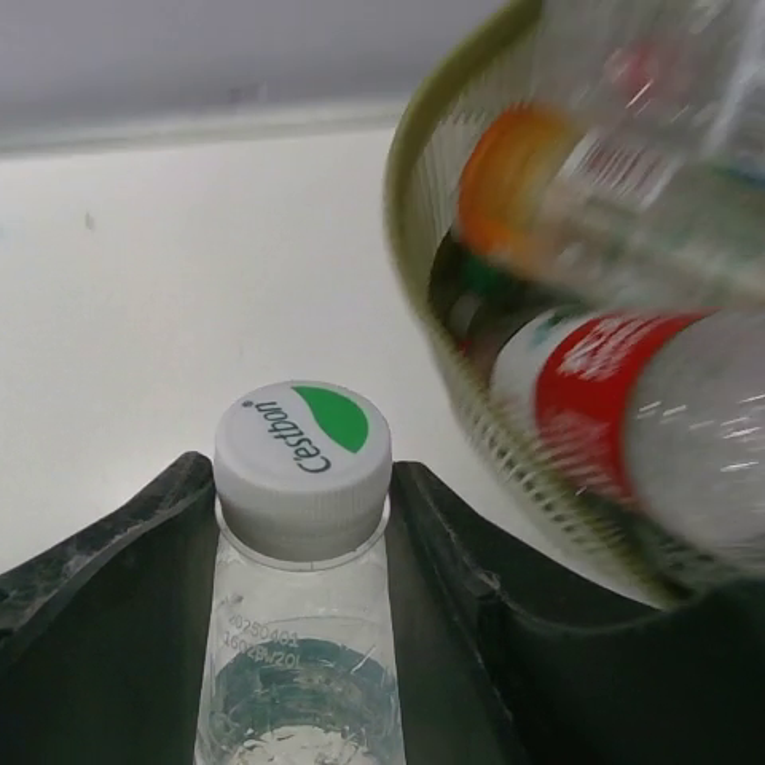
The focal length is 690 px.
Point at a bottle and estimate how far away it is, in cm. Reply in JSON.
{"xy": [753, 423], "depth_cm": 15.6}
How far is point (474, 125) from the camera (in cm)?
26.2
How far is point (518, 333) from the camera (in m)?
0.26
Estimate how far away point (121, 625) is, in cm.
6.7
